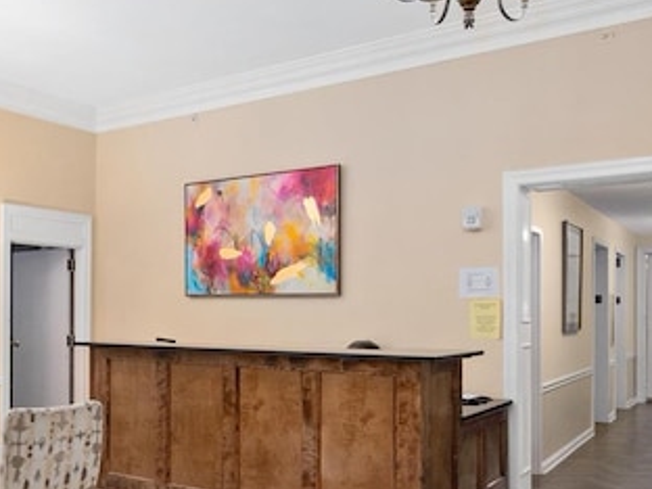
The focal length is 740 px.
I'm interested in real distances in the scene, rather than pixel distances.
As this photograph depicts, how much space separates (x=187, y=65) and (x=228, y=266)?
167 cm

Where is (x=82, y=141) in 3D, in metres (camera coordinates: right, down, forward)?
(-2.35, -1.01, 6.95)

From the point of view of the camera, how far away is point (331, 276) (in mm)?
5774

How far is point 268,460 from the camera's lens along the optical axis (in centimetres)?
407

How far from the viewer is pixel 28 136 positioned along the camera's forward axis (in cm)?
634

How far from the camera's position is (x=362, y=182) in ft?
18.9

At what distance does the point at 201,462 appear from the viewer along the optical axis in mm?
4292

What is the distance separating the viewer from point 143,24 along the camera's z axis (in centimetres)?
508

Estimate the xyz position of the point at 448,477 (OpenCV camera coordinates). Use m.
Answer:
(0.64, 1.25, 4.01)

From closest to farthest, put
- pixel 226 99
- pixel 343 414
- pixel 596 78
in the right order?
pixel 343 414 < pixel 596 78 < pixel 226 99

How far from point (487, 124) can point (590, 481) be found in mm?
2874

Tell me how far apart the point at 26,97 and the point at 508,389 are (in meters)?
4.61

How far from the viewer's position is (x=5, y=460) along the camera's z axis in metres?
2.40

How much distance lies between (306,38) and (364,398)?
2.86 metres

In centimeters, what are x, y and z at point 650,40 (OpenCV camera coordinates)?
(188, -119, 496)

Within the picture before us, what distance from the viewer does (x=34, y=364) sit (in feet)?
23.0

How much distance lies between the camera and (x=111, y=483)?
181 inches

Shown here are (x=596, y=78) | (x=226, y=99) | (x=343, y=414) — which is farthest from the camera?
(x=226, y=99)

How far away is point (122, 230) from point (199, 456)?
3.16 m

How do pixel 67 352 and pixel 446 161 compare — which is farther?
pixel 67 352

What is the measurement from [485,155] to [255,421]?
2.47 meters

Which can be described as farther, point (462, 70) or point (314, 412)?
point (462, 70)

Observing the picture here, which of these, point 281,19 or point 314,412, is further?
point 281,19
